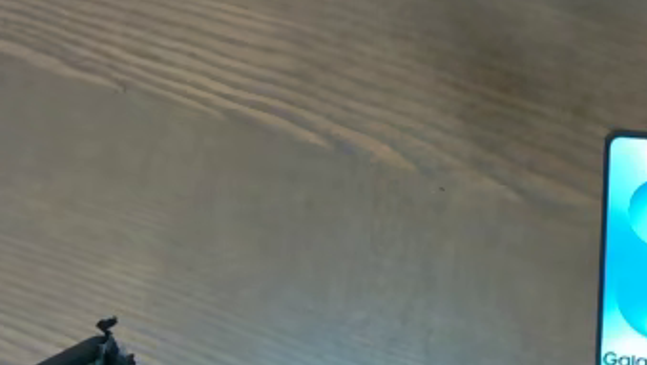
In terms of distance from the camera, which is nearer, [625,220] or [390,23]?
[625,220]

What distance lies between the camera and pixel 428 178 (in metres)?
0.411

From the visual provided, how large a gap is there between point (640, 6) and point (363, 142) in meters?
0.219

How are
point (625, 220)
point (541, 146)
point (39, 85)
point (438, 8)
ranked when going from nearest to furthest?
point (625, 220), point (541, 146), point (438, 8), point (39, 85)

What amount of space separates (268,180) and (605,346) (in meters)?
0.244

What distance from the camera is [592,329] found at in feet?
1.225

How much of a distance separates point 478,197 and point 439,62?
99 millimetres

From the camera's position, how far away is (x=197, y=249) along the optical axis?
0.431 meters

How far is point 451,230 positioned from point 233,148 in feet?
0.519

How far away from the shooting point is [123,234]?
443mm

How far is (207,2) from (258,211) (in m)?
0.158

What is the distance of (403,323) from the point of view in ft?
1.303

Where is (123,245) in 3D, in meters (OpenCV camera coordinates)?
(-0.129, 0.041, 0.442)

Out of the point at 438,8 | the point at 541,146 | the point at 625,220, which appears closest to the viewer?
the point at 625,220

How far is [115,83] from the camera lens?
1.527 feet

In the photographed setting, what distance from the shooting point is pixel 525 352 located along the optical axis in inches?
14.93

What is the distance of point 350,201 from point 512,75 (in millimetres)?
141

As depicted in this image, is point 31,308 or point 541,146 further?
point 31,308

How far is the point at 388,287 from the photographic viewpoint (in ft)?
1.322

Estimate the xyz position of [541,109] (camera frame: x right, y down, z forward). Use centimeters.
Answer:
(14.9, -5.0, 40.5)

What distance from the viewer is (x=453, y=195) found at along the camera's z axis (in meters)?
0.406

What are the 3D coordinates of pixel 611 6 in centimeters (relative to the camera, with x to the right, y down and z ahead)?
(20.4, -12.5, 40.8)

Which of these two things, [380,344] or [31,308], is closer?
[380,344]
